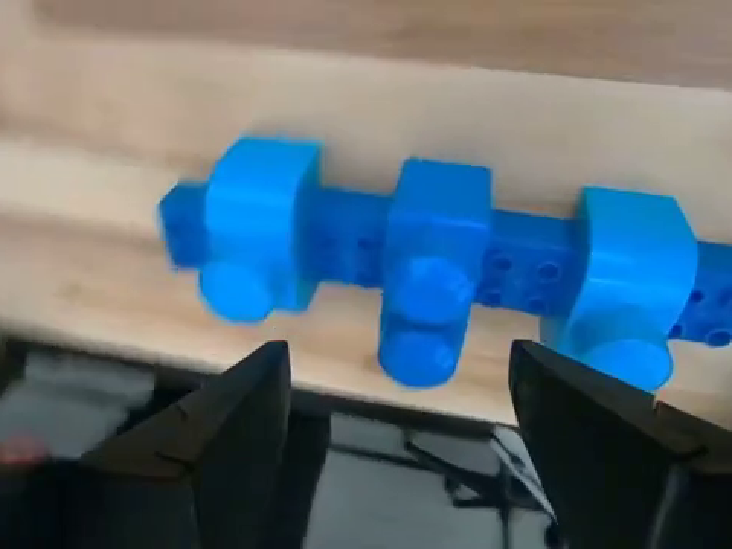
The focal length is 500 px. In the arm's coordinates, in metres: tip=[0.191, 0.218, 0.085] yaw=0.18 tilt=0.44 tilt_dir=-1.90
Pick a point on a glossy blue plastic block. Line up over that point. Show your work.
Glossy blue plastic block: at (438, 220)
Where the gripper would land: (426, 269)
Offset right in the image ≈ 0.001 m
Offset up in the image ≈ 0.008 m
Image right, in the arm's axes = (cos(yaw), sin(yaw)) = (cos(0.18), sin(0.18)) = (0.984, 0.179)
Image up, in the arm's axes = (-sin(yaw), cos(yaw)) = (-0.179, 0.984)
Move = offset right × image right + offset up × image up = 0.001 × (0.984, 0.179) + 0.008 × (-0.179, 0.984) = (0.000, 0.008) m
Target = tip + move = (0.191, 0.218) + (0.000, 0.008) = (0.191, 0.226) m
Length of the move = √(0.000² + 0.008²) = 0.008 m
Already lined up (within 0.02 m)? 0.008 < 0.02, so yes
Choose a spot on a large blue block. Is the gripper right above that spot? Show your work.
Large blue block: at (629, 292)
Where the gripper would land: (426, 269)
Offset right in the image ≈ 0.058 m
Offset up in the image ≈ -0.015 m
Image right, in the arm's axes = (cos(yaw), sin(yaw)) = (cos(0.18), sin(0.18)) = (0.984, 0.179)
Image up, in the arm's axes = (-sin(yaw), cos(yaw)) = (-0.179, 0.984)
Move = offset right × image right + offset up × image up = 0.058 × (0.984, 0.179) + (-0.015) × (-0.179, 0.984) = (0.060, -0.004) m
Target = tip + move = (0.191, 0.218) + (0.060, -0.004) = (0.251, 0.214) m
Length of the move = √(0.060² + (-0.004)²) = 0.060 m
Lined up (within 0.02 m)? 0.060 ≥ 0.02, so no
